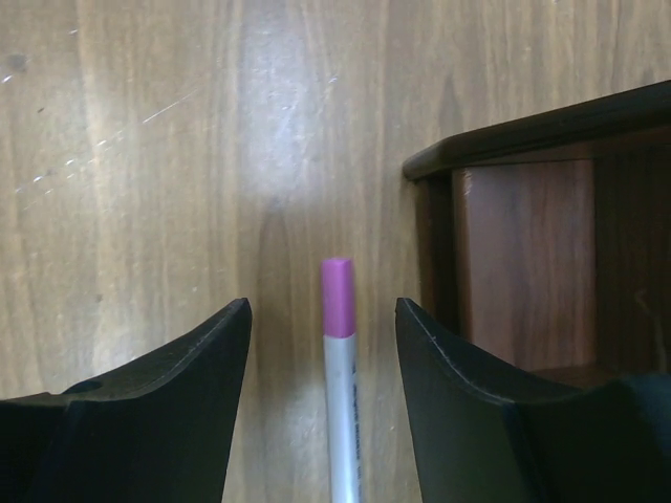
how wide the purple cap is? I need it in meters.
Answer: 0.012 metres
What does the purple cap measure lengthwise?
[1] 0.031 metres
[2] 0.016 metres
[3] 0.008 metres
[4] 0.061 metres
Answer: 1
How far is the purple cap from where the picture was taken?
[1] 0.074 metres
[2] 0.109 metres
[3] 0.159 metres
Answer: 3
